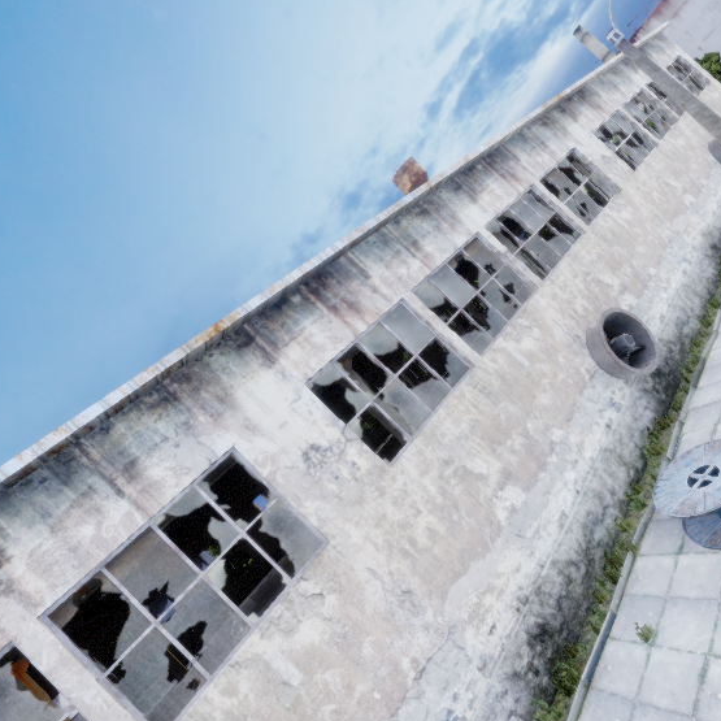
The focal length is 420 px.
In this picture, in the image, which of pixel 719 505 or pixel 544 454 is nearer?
pixel 719 505

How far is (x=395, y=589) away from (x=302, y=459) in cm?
310

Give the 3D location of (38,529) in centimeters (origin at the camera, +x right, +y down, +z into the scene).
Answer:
(-513, 271, 669)

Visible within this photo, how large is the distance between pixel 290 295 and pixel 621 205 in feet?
47.4

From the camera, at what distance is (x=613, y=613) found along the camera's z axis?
26.5 ft

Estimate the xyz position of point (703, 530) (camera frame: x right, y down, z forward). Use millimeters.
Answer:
(6919, 3436, 7959)

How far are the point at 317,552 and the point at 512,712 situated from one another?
4743 mm

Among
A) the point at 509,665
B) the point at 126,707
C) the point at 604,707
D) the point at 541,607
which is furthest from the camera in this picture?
the point at 541,607

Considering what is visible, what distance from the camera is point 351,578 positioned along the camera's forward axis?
25.1ft

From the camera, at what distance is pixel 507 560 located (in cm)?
869

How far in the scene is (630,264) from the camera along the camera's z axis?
1498cm

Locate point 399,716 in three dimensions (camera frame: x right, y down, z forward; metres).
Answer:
(0.68, 6.20, 6.89)

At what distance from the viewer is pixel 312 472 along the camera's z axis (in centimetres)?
834

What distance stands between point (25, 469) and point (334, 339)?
20.0ft

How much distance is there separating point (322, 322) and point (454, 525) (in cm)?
545

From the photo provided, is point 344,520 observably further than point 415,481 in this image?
No

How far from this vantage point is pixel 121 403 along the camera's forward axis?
7.63 metres

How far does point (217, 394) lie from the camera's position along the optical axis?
334 inches

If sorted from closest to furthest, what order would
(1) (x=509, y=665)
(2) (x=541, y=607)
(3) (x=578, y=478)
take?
(1) (x=509, y=665), (2) (x=541, y=607), (3) (x=578, y=478)

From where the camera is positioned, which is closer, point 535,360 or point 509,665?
point 509,665

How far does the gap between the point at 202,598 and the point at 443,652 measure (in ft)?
262

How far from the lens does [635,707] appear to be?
642 centimetres

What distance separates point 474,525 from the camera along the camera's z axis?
883cm
